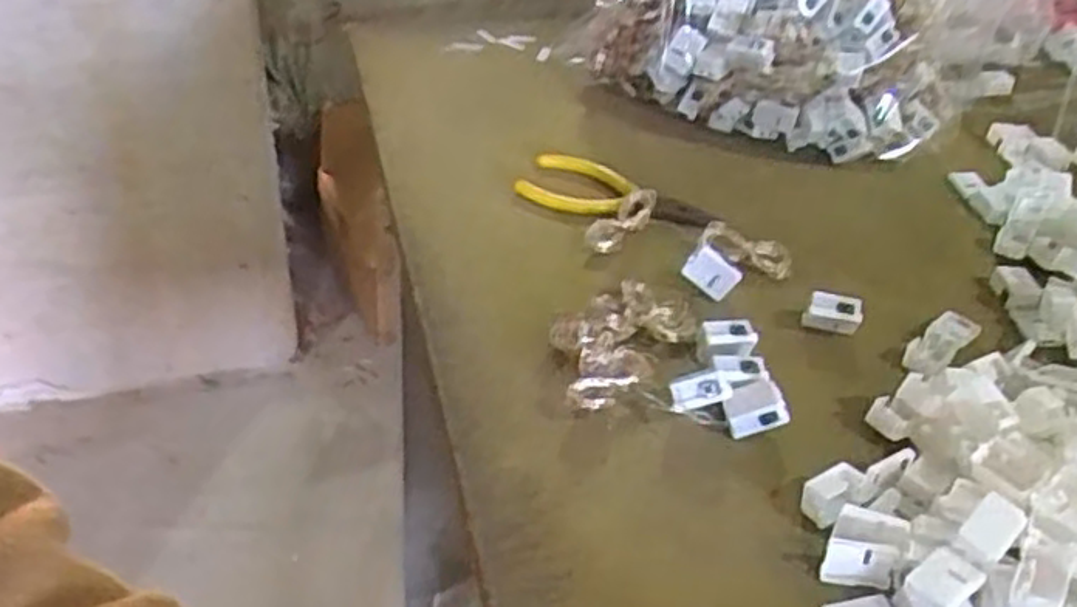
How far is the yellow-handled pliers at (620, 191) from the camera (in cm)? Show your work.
Opposite edges: (513, 185), (718, 219)
Real size across the line of sight ≈ 12.2 cm
Size in pixels = √((718 - 513)² + (219 - 185)²) = 208 px
Focal length ≈ 950 px
Depth = focal length × real size / size in pixels = 950 × 12.2 / 208 = 55.7 cm
